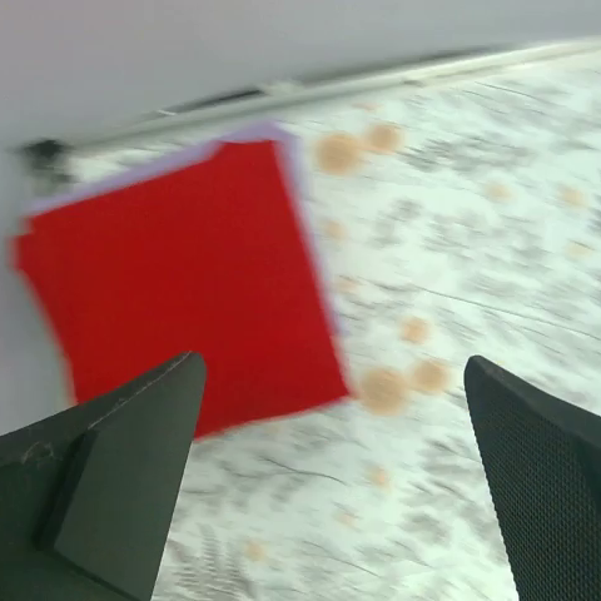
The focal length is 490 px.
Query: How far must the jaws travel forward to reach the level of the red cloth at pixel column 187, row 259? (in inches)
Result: 7.5 inches
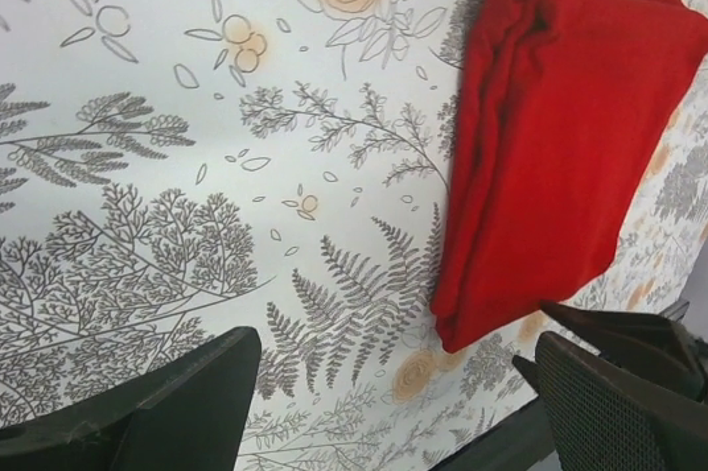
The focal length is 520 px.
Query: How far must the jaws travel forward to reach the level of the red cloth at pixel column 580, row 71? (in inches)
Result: 6.7 inches
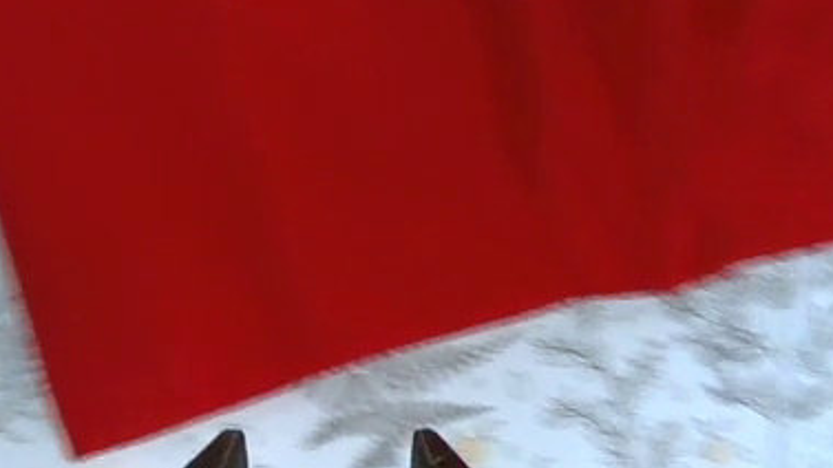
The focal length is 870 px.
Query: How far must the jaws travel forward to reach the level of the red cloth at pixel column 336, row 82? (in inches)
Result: 4.9 inches
